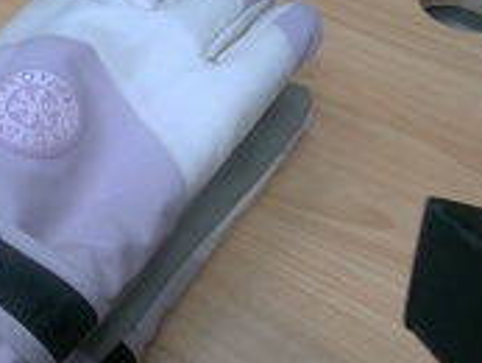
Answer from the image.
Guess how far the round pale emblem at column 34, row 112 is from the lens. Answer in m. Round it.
0.17 meters from the camera.
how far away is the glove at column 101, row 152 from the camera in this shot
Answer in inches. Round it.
Depth: 7 inches.
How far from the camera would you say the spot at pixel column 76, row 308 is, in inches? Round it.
Roughly 6 inches.
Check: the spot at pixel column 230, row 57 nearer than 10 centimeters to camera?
Nope
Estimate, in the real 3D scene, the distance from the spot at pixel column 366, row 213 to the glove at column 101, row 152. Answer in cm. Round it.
About 12 centimeters, straight-line.
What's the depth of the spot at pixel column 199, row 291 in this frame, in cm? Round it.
22 centimeters or so.
